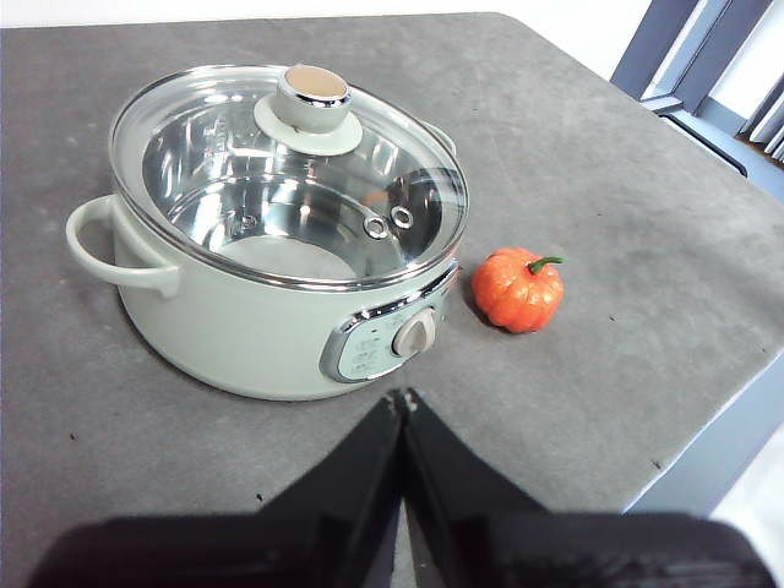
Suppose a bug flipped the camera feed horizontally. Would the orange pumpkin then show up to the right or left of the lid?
Left

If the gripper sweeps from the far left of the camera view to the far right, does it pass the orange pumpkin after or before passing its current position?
After

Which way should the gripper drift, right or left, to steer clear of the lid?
Right

